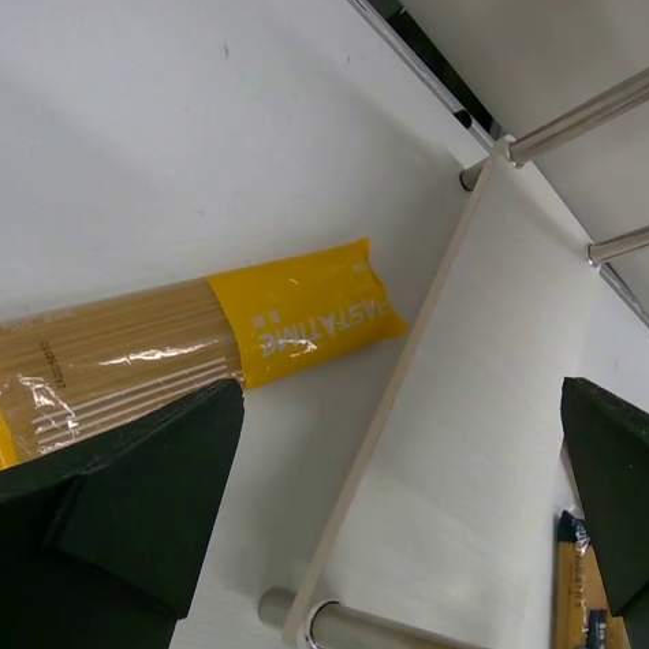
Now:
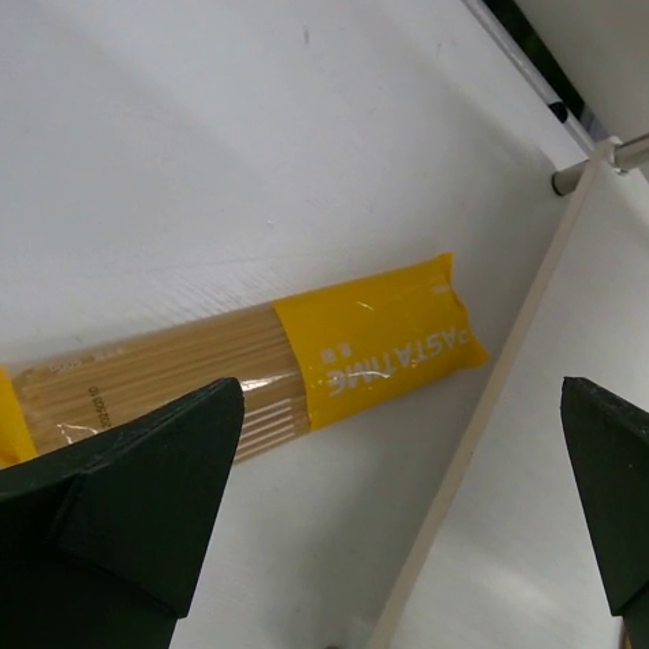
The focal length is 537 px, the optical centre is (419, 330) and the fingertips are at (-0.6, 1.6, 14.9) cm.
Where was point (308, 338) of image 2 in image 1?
[240, 307]
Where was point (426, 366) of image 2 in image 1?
[350, 334]
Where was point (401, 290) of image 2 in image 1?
[323, 267]
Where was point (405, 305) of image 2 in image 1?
[327, 280]
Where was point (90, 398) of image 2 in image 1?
[42, 352]
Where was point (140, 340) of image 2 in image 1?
[84, 306]
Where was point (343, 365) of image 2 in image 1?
[273, 329]
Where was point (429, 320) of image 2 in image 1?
[350, 293]
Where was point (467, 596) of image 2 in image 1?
[396, 526]
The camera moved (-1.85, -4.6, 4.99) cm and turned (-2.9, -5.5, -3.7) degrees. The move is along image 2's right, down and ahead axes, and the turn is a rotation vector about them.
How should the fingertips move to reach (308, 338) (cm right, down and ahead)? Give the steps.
Match in image 1: (240, 307)
Lens distortion: small
Corrected for the turn = (240, 307) rotated by (2.9, 5.5, 3.7) degrees = (298, 271)
Parallax in y = 271 - 338 = -67 px
Pixels from centre = 271 - 330 = -59 px
Depth = (focal length × move down - pixels from centre × move ahead) / parallax = (537 × (-4.6) - (-59) × 4.99) / (-67) = (-2470.2 - (-294.41)) / (-67) = -2175.79 / (-67) = 32.5 cm
Right of the camera = (x - centre x) × depth / focal length = (308 - 419) × 32.5 / 537 = -6.7 cm
Down from the camera = (y - centre y) × depth / focal length = (338 - 330) × 32.5 / 537 = 0.5 cm
From the fingertips = (right, down, depth) - fingertips = (-6.7, 0.5, 32.5) - (-0.6, 1.6, 14.9) = (-6.1, -1.1, 17.6) cm
Between the fingers? no
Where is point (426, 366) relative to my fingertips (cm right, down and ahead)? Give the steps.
Match in image 1: (350, 334)
Lens distortion: small
Corrected for the turn = (350, 334) rotated by (2.9, 5.5, 3.7) degrees = (403, 304)
Parallax in y = 304 - 366 = -62 px
Pixels from centre = 304 - 330 = -26 px
Depth = (focal length × move down - pixels from centre × move ahead) / parallax = (537 × (-4.6) - (-26) × 4.99) / (-62) = (-2470.2 - (-129.74)) / (-62) = -2340.46 / (-62) = 37.7 cm
Right of the camera = (x - centre x) × depth / focal length = (426 - 419) × 37.7 / 537 = 0.5 cm
Down from the camera = (y - centre y) × depth / focal length = (366 - 330) × 37.7 / 537 = 2.5 cm
From the fingertips = (right, down, depth) - fingertips = (0.5, 2.5, 37.7) - (-0.6, 1.6, 14.9) = (1.1, 0.9, 22.8) cm
Between the fingers? no
